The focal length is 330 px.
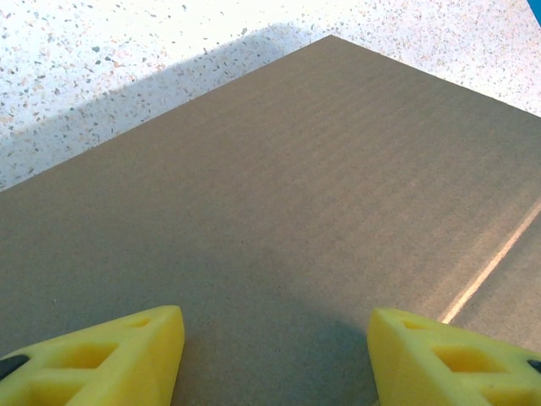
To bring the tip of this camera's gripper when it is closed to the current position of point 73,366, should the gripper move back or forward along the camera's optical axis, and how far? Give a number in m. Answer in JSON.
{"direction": "back", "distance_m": 0.025}

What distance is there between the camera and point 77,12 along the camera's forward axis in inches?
8.31

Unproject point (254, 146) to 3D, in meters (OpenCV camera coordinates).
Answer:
(-0.007, -0.025, 0.149)

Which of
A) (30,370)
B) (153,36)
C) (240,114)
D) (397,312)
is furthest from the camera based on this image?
(153,36)

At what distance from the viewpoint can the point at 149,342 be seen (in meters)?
0.071

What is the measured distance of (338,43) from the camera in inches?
8.56

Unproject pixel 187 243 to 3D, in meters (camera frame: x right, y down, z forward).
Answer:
(-0.030, 0.015, 0.118)

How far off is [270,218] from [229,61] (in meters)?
0.172

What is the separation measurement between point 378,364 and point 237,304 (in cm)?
4.3

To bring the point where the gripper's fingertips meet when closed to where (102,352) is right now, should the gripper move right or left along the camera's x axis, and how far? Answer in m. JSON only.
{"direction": "left", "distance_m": 0.038}

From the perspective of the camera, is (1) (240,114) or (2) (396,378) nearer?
(2) (396,378)

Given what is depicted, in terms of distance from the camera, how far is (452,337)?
7.1 cm

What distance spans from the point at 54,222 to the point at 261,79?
0.417ft

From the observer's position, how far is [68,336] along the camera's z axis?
0.071 meters

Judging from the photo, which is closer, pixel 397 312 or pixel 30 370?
pixel 30 370

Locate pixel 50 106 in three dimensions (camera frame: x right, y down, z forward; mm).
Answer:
(-134, -58, 198)

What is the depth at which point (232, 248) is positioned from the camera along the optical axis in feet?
0.380

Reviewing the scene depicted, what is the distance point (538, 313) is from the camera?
9.8cm

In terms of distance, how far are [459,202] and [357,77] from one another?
9.7 cm

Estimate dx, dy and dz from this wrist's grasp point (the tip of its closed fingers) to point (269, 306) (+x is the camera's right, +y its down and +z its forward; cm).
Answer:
(-0.2, -0.2, 0.9)

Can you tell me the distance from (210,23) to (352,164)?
17.9 centimetres

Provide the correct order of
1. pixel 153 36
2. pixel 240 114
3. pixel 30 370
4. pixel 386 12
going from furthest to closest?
pixel 386 12 → pixel 153 36 → pixel 240 114 → pixel 30 370

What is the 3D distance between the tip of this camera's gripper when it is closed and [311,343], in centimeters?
1.2

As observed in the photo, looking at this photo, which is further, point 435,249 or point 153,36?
point 153,36

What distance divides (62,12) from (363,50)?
193mm

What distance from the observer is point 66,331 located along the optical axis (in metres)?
0.099

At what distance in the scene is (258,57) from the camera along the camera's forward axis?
10.20 inches
